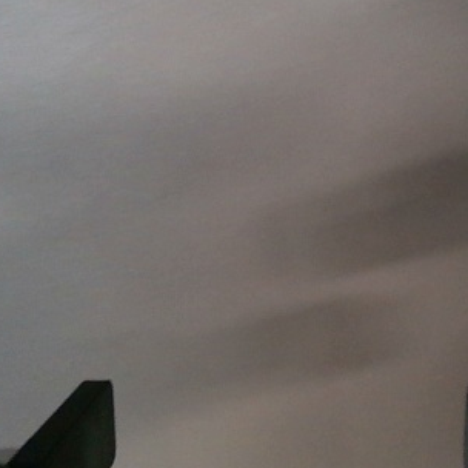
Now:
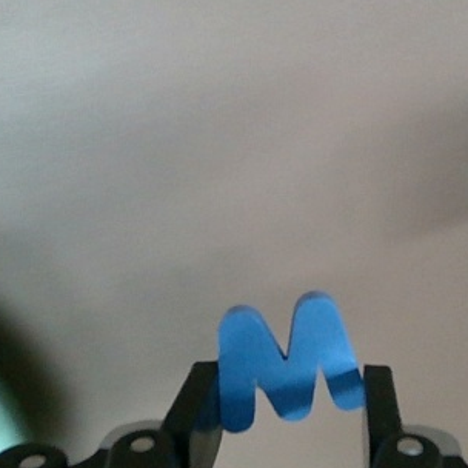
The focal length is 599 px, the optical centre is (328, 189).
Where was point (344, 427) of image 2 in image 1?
[132, 357]
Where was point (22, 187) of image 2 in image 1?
out of view
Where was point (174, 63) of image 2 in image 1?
out of view
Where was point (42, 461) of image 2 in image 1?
on the gripper
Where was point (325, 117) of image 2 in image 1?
out of view
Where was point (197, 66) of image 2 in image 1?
out of view
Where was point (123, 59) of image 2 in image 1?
out of view
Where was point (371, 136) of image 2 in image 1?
out of view
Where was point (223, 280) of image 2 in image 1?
out of view
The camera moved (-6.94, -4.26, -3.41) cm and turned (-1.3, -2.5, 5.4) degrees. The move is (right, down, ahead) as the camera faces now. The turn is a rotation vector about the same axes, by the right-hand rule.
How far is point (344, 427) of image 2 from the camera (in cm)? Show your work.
Same point in image 1: (132, 357)
Lens distortion: small
Without the rotation = (132, 357) rotated by (1.3, 2.5, -5.4) degrees = (177, 357)
Disparity in x = 177 - 344 = -167 px
Pixels from centre = 177 - 328 = -151 px
Depth = (focal length · move right - pixels from centre · move ahead) / disparity = (599 · (-6.94) - (-151) · (-3.41)) / (-167) = (-4157.06 - 514.91) / (-167) = -4671.97 / (-167) = 28.0 cm
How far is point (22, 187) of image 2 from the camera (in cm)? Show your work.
Same point in image 1: out of view, so can't triangulate
Depth ≈ 24.3 cm
